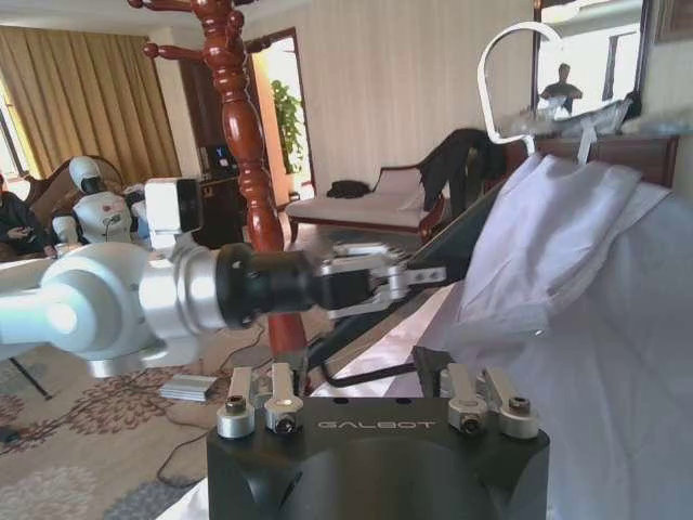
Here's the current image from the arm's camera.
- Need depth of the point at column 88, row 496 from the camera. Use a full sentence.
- The camera sees the point at column 88, row 496 at a depth of 156.7 centimetres.
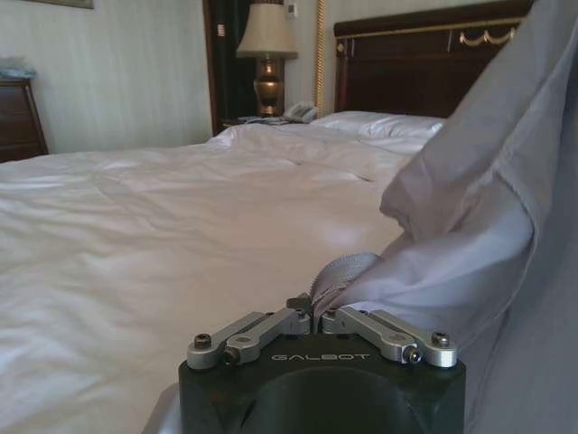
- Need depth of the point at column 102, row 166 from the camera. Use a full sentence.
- The camera sees the point at column 102, row 166 at a depth of 119.3 centimetres.
